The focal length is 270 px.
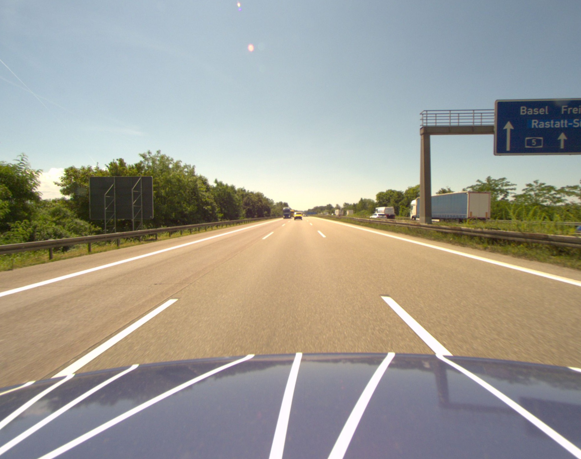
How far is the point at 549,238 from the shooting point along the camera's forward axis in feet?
24.4

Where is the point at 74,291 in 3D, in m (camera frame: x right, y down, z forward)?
(-5.02, 1.41, 6.59)

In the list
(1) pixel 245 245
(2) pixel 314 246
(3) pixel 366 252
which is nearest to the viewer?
(3) pixel 366 252

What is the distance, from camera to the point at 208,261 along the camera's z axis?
9.86 m

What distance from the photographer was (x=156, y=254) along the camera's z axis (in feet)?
40.0

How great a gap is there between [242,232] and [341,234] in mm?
9009

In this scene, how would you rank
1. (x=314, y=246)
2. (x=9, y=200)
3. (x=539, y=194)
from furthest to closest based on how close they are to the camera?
(x=539, y=194)
(x=9, y=200)
(x=314, y=246)

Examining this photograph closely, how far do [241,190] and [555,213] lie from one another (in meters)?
64.3

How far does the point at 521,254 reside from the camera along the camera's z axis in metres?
8.20

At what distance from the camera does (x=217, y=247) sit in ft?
45.7

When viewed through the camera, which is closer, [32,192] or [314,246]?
[314,246]

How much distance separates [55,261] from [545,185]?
4765 cm

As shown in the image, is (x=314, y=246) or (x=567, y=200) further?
(x=567, y=200)

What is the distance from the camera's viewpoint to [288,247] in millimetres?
13094

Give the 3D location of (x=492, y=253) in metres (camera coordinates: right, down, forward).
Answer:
(6.94, 0.81, 9.20)

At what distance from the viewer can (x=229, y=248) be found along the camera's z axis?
13.5 meters

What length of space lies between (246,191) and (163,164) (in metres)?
49.2

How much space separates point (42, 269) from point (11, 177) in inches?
376

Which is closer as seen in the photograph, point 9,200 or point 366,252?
point 366,252

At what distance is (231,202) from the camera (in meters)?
52.2

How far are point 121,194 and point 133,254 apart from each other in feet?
30.1

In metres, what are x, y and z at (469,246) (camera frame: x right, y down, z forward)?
(7.22, 0.67, 10.79)

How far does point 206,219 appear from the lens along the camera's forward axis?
38988 mm
